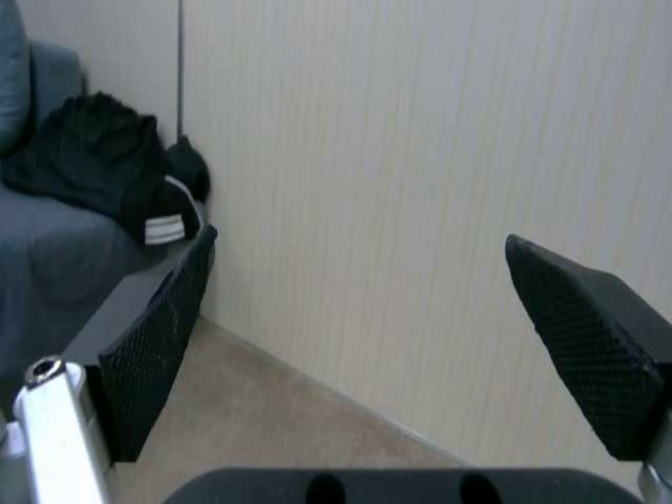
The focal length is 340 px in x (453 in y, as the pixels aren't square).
Between the spot at (585, 252) and the spot at (495, 376), what's closest to the camera? Return JSON.

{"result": "spot at (585, 252)"}

Between the spot at (222, 103) and the spot at (572, 55), what's closest to the camera? Return JSON.

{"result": "spot at (572, 55)"}

Distance of the spot at (465, 101) from the lens? Measure in meters. Return JSON.

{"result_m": 0.630}

Range to the spot at (531, 379)? Measure in meters. Return JSON.

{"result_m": 0.644}

Compute the depth of the spot at (430, 66) in camera coordinates. Measure in meters. Return JSON.

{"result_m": 0.649}

